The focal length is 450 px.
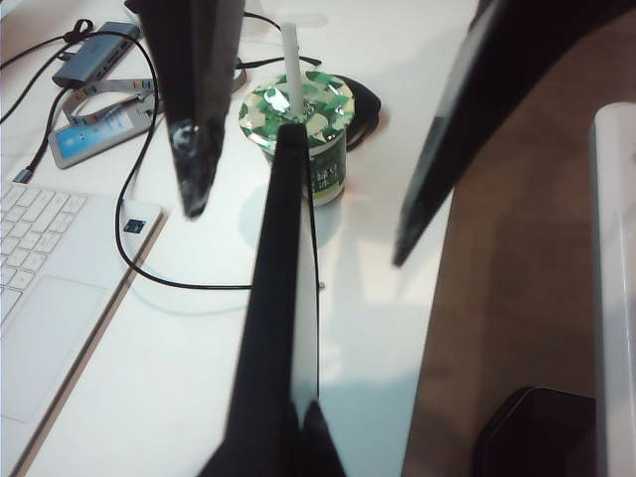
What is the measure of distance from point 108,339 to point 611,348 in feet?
1.235

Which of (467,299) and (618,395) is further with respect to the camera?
(467,299)

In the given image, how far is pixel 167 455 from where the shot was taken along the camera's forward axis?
31.2cm

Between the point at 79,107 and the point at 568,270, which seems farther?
the point at 568,270

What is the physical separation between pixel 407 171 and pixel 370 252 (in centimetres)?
9.7

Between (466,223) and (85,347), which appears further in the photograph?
(466,223)

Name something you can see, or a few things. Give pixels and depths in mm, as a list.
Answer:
- desk [200, 348]: 354 mm
- black phone [537, 435]: 867 mm

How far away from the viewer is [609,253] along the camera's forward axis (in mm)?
347

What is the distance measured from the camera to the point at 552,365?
3.372ft

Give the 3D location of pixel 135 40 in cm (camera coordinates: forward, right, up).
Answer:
(60.0, -25.2, 26.4)

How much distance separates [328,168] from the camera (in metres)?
0.370

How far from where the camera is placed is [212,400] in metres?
0.330

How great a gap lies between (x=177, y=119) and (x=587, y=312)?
1189 millimetres

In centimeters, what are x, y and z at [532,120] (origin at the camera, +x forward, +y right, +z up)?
(143.1, 64.9, 37.5)

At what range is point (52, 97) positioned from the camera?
1.843 ft

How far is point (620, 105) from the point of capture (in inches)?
17.37

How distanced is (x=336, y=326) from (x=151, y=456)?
0.514ft

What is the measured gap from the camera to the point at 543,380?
3.321 ft
